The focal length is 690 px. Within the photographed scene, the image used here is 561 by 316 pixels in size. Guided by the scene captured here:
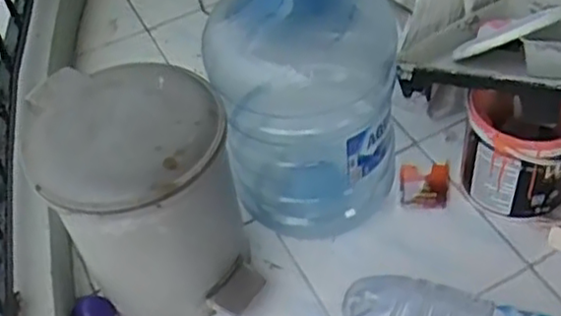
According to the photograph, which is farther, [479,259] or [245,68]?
[479,259]

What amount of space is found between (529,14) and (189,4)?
2.358 feet

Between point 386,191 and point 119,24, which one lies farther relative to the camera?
point 119,24

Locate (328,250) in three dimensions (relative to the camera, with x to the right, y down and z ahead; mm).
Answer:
(74, 143, 1074)

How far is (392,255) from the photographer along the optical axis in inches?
41.62

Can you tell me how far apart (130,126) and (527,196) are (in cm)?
59.4

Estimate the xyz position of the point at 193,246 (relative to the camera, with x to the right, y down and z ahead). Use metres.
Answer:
(-0.115, 0.117, 0.919)

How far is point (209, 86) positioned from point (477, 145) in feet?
1.32

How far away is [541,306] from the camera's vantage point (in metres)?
1.01

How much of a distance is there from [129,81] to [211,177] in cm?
16.8

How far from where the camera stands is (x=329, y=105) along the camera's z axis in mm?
921

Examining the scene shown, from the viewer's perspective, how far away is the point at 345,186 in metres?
1.01

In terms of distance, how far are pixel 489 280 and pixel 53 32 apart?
0.96m

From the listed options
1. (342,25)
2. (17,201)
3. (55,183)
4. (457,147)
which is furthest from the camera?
(457,147)

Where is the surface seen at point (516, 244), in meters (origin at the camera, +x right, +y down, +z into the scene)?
(0.357, 0.131, 1.046)

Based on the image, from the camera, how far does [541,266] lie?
1.02m

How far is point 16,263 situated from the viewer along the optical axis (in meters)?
0.97

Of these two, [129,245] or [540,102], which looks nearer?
[129,245]

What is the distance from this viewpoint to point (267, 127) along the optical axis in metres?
0.90

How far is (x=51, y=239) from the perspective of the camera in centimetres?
103.5

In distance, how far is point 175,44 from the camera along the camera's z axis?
1.44 m

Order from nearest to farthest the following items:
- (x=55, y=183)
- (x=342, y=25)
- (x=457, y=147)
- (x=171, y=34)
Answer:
1. (x=55, y=183)
2. (x=342, y=25)
3. (x=457, y=147)
4. (x=171, y=34)

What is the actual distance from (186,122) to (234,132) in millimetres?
114
